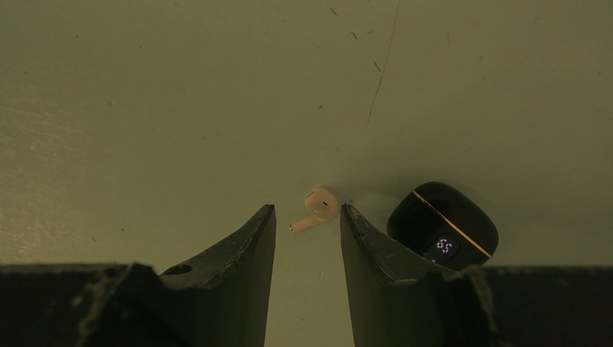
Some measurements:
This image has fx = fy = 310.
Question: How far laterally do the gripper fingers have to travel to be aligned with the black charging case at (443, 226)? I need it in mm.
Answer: Right by 66 mm

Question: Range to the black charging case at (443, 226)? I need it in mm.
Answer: Approx. 151 mm

